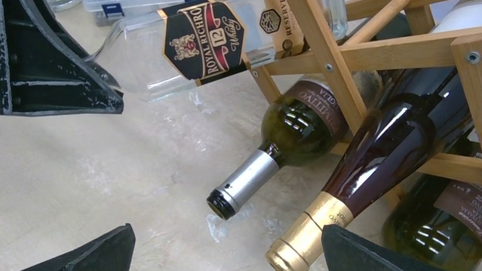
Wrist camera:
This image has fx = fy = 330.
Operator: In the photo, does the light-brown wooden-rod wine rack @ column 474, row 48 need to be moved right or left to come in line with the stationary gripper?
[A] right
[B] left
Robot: B
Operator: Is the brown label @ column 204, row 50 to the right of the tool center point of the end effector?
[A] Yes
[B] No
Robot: B
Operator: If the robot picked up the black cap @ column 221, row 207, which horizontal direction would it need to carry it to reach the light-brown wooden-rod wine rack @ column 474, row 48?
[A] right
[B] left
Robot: A
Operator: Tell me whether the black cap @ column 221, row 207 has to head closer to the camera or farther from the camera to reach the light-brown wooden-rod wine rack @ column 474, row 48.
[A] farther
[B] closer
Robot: B
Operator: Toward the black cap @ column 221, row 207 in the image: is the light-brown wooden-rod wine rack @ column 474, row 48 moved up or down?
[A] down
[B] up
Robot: A
